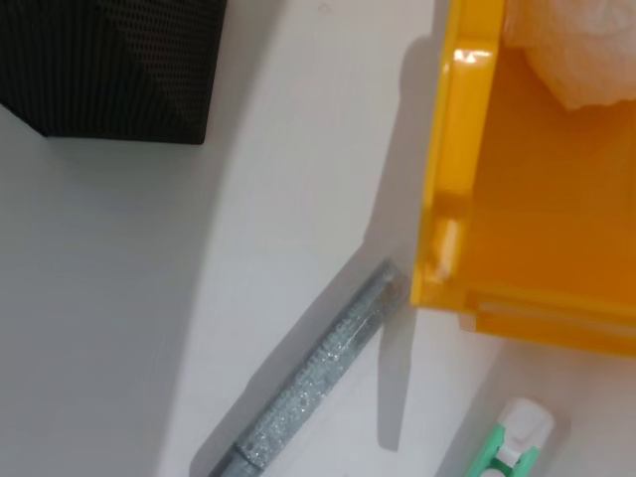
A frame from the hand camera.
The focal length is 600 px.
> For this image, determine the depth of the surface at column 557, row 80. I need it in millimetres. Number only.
209
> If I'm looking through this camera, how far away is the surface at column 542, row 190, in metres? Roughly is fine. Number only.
0.22
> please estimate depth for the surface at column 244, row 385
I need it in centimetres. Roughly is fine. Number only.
22
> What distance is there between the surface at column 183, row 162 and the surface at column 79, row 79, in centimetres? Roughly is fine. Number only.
5
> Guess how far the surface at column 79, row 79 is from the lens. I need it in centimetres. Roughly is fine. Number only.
20
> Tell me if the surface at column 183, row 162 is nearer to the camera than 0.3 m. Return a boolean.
true
